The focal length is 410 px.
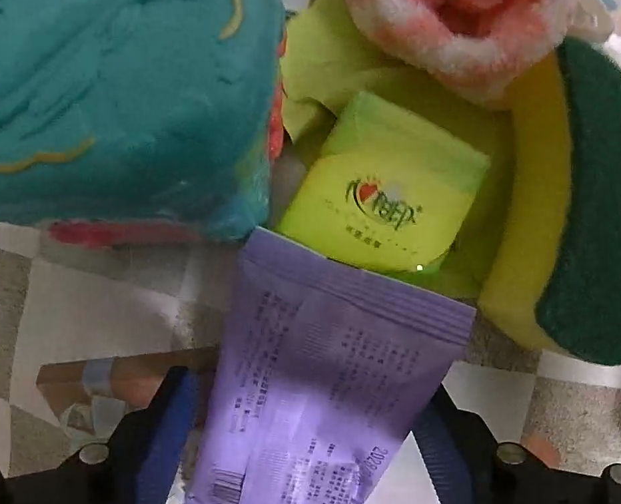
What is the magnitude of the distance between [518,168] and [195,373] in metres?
0.123

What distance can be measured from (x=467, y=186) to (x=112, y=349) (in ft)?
0.419

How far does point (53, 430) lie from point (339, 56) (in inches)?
7.15

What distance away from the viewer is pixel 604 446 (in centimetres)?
12.5

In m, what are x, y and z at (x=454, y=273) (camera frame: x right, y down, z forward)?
(0.048, 0.007, 0.131)

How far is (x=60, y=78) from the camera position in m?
0.053

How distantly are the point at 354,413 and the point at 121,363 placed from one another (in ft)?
0.273

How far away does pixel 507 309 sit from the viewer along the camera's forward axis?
0.318 feet

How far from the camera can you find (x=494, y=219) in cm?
12.7

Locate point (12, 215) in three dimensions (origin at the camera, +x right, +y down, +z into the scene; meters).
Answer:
(-0.055, -0.007, 0.061)

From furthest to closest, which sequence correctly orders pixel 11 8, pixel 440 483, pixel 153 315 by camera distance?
pixel 153 315
pixel 440 483
pixel 11 8

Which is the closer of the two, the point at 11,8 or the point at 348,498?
the point at 11,8

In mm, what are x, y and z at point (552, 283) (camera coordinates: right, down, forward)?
(59, 7, 87)

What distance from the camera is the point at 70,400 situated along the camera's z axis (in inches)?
4.98

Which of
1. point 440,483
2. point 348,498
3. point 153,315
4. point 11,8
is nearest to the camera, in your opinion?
point 11,8

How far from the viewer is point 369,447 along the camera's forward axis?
0.343 feet

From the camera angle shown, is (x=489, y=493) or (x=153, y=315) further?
(x=153, y=315)

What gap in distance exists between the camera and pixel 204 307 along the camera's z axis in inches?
5.24

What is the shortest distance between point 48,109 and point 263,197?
0.222 feet

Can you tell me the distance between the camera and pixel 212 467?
11.1 centimetres

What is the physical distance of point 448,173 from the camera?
10.9cm

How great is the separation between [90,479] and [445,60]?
12.8cm
